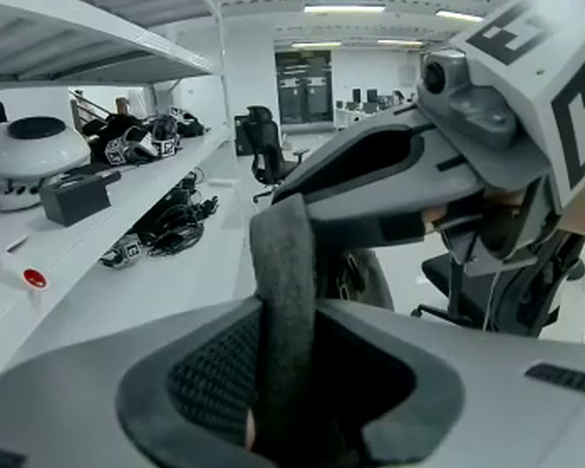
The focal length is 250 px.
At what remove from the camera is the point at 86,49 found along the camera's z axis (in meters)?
0.490

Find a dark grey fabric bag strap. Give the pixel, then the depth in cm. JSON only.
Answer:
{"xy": [285, 267], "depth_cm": 11.0}

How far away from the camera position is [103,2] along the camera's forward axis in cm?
80.7

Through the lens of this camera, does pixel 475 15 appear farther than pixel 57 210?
Yes

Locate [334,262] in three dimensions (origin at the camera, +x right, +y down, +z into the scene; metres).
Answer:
(0.023, 0.016, 0.142)

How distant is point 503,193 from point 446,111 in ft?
0.185

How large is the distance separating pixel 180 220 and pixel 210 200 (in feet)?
0.974

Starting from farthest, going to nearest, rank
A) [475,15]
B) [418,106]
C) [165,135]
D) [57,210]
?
[475,15] → [165,135] → [57,210] → [418,106]

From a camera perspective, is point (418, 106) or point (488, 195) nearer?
point (488, 195)

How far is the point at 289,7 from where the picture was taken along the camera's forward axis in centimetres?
356.2

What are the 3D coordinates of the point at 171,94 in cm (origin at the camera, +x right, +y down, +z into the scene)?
(-98.4, -109.2, 170.2)

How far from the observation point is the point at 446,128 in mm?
113

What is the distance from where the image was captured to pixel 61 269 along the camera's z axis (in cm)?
30.8

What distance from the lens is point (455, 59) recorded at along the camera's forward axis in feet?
0.333

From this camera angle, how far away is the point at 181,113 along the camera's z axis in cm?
142.6

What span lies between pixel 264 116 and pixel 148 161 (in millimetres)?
2214

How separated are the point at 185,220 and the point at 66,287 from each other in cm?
90.8

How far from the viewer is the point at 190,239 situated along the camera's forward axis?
1111mm
